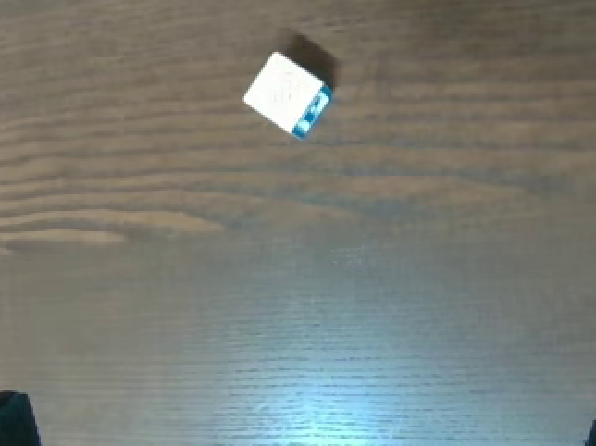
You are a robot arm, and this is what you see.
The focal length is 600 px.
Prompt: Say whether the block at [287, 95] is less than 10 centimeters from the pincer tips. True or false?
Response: false

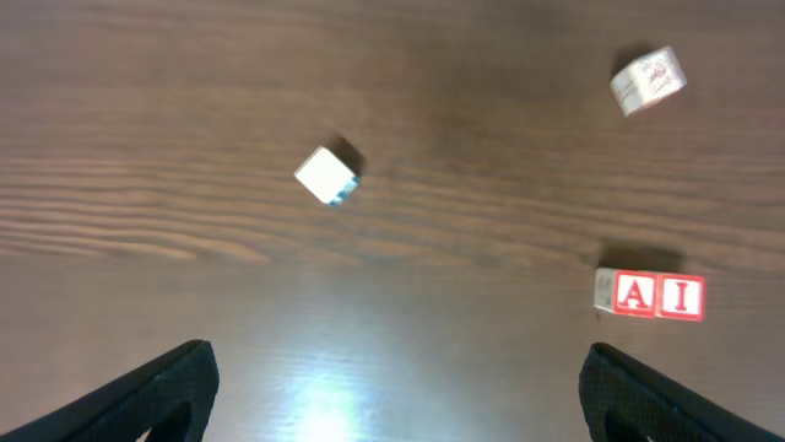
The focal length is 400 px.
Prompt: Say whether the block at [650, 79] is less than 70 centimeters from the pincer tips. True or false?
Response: true

